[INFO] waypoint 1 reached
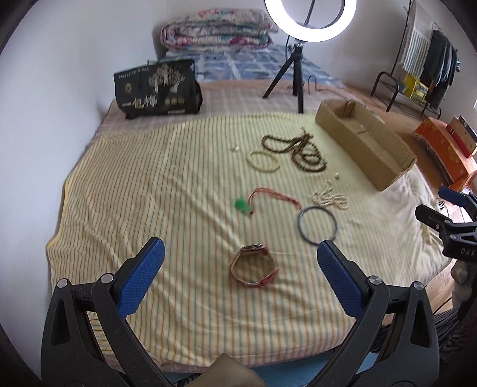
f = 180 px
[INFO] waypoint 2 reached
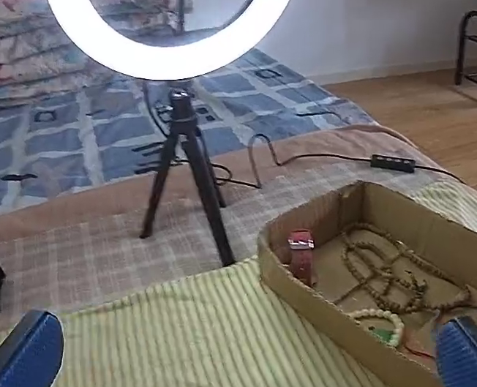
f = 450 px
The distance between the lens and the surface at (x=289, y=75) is 46 inches.
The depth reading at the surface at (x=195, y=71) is 17 inches.
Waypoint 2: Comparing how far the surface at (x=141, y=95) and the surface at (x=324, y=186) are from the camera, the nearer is the surface at (x=324, y=186).
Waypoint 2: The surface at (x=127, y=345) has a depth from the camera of 16 inches.
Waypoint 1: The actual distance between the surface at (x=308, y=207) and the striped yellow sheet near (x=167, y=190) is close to 9 inches.
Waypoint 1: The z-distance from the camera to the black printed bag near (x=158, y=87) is 15 inches.
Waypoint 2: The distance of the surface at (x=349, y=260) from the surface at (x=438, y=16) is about 79 inches.
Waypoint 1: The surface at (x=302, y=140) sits 15 inches from the camera.
